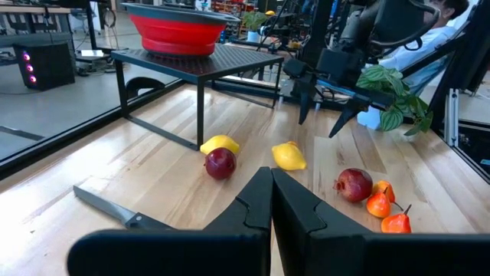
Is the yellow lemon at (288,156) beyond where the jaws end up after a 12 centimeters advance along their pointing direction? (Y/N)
Y.
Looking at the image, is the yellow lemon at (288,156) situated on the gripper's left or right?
Right.
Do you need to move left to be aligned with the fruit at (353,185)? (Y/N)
N.
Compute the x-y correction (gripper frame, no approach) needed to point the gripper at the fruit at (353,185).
Right by 14.3 centimeters, then down by 12.7 centimeters.
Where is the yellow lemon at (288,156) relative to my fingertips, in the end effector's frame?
Right by 5.8 centimeters, then down by 11.1 centimeters, then forward by 28.2 centimeters.
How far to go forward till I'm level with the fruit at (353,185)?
Roughly 21.6 centimeters.
